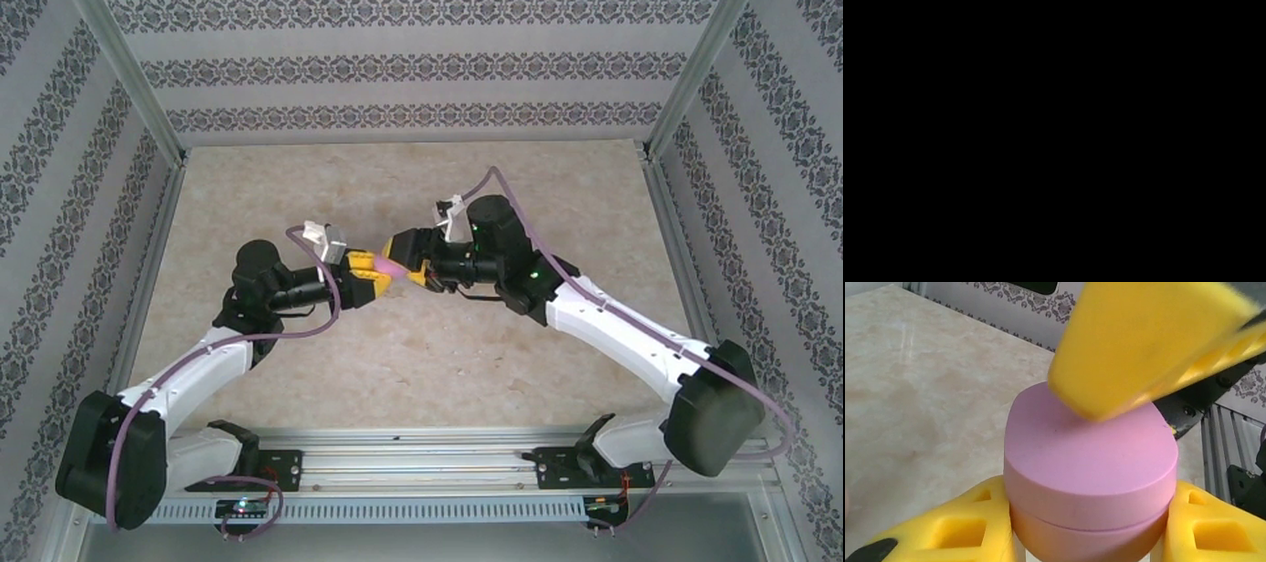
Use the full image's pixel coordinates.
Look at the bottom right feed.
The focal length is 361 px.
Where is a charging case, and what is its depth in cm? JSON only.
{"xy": [1090, 470], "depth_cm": 6.9}
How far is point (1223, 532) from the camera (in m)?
0.070
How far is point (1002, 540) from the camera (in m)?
0.063
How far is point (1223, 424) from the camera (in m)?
0.708
